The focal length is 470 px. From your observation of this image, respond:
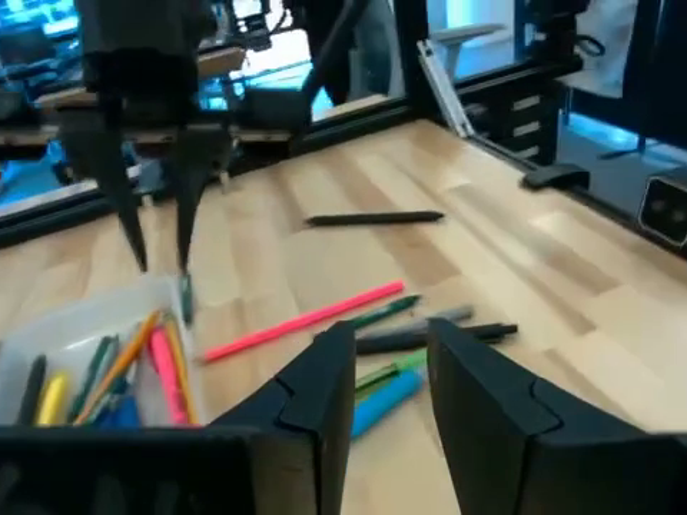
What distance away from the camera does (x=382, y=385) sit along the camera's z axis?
299 mm

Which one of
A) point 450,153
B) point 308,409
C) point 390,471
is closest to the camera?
point 308,409

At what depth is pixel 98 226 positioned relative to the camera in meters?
0.61

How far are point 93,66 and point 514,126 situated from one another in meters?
0.67

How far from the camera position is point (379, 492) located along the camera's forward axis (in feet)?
0.79

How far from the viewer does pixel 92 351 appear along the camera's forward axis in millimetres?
380

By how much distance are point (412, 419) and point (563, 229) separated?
0.23 m

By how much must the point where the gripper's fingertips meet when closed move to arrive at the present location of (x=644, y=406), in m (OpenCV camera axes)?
(0.154, 0.062, 0.141)

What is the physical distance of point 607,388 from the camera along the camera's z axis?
26.4 cm

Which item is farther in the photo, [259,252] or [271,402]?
[259,252]

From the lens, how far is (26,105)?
0.788ft

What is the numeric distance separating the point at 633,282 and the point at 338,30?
47.7 cm

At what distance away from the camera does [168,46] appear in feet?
0.71

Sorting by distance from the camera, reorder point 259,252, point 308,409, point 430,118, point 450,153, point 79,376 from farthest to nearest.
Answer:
point 430,118 → point 450,153 → point 259,252 → point 79,376 → point 308,409

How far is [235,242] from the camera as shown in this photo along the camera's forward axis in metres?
0.50

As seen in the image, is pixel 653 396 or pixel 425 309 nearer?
pixel 653 396

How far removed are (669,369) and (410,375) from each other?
151 millimetres

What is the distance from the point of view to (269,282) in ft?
1.39

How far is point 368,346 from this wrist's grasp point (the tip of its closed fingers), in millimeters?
219

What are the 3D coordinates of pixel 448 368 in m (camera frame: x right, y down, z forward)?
(0.020, 0.021, 0.086)

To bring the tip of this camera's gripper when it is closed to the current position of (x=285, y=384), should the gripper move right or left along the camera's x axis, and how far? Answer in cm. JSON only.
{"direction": "left", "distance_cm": 2.1}

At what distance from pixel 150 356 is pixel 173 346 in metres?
0.02

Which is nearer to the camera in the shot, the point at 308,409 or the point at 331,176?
the point at 308,409

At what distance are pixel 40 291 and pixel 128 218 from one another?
32.1 centimetres

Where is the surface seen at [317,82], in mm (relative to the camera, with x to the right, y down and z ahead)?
(-36, -239, 636)

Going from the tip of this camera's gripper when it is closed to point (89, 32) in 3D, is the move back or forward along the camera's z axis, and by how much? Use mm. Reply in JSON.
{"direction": "forward", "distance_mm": 99}

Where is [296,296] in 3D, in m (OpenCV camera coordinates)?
(-0.040, 0.034, 0.398)
